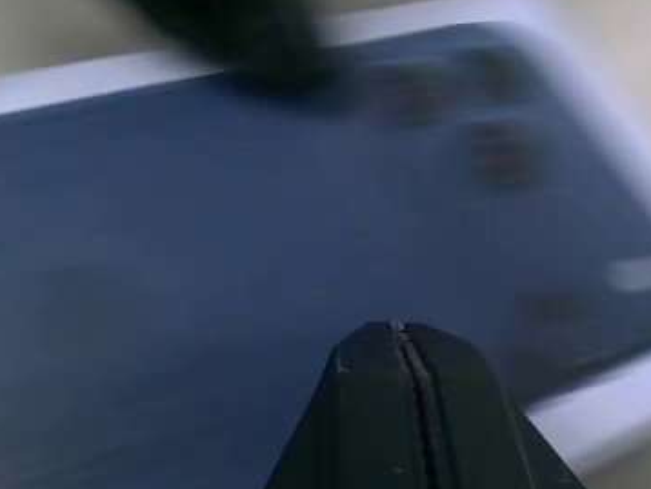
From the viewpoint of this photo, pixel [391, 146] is 13 centimeters away.
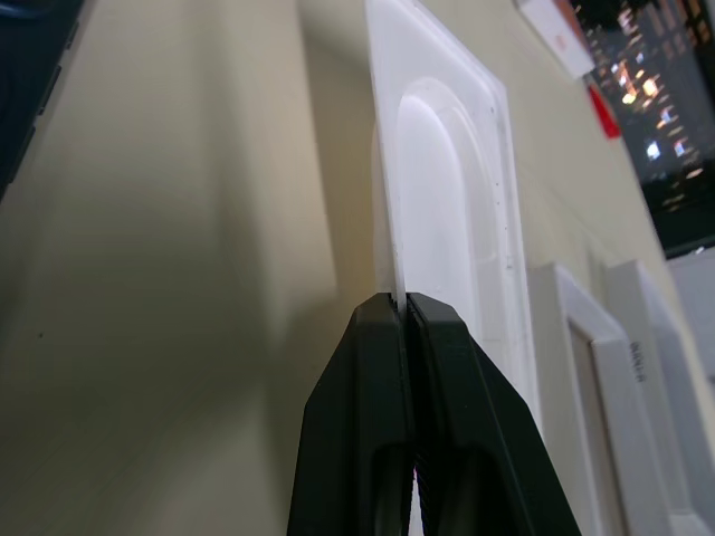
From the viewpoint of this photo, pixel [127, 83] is 10 centimeters away.
